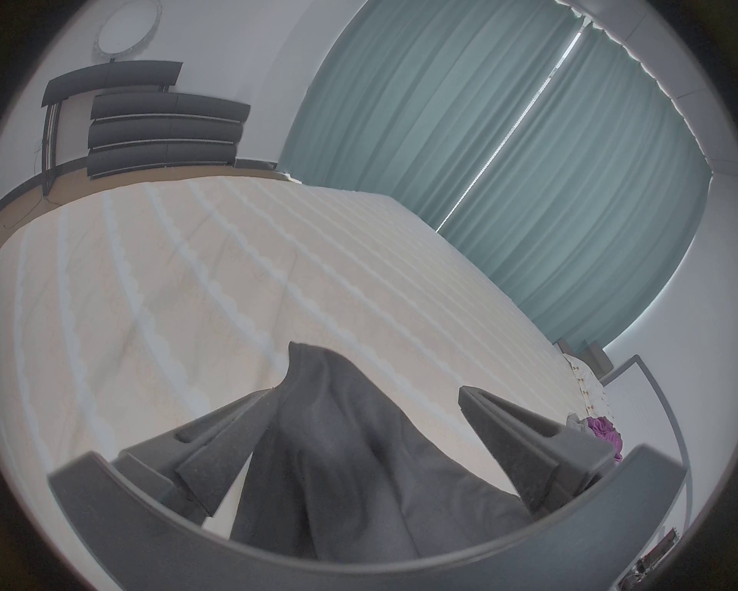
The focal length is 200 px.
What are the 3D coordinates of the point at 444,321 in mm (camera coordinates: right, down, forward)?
(151, 51, 377)

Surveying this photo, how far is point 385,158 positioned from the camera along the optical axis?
1266 mm

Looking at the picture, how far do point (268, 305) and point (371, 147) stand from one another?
1547 millimetres

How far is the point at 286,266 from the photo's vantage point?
25.6 cm

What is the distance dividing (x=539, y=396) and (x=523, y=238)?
43.06 inches

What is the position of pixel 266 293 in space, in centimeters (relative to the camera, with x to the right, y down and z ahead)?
(-11.4, -0.2, 20.9)

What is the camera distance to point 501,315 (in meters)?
0.644

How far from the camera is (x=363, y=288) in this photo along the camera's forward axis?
311 millimetres

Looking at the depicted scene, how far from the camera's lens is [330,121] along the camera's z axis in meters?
1.297

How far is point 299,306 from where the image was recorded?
0.725 ft

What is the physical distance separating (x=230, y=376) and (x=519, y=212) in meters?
1.513

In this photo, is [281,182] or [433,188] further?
[433,188]

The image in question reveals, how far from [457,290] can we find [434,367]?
34.7cm

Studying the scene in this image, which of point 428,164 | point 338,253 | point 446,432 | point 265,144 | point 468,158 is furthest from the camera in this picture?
point 265,144

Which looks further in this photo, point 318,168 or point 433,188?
point 318,168

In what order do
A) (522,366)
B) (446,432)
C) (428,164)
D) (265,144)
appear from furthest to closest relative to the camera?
(265,144)
(428,164)
(522,366)
(446,432)

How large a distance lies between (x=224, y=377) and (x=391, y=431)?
149 millimetres

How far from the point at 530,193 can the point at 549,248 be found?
0.378 metres

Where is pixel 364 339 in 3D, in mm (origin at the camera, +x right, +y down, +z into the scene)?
(-5, 53, 238)

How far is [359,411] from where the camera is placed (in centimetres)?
16.0

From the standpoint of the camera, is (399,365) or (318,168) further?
(318,168)

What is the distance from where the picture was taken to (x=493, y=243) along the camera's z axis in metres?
1.174

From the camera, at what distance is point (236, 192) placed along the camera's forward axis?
0.319m
